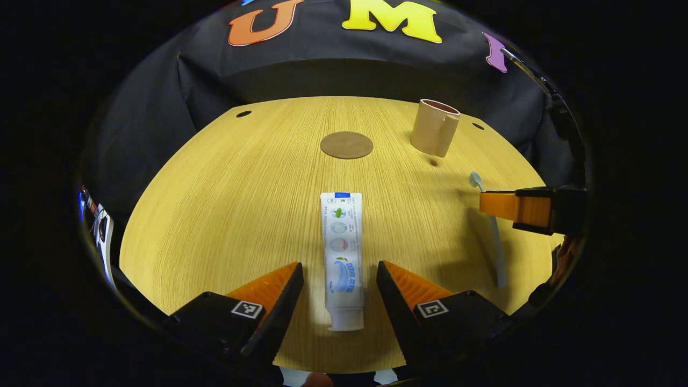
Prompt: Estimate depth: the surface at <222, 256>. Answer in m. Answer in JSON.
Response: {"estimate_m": 0.13}

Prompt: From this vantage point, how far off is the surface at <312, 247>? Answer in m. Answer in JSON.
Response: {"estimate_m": 0.15}

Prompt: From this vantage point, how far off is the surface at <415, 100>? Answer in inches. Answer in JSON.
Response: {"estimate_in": 19}

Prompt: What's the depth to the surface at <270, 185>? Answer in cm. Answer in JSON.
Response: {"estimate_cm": 20}

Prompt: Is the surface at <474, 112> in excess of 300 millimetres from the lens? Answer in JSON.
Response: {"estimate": true}

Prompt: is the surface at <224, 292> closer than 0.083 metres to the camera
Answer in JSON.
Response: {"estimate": false}

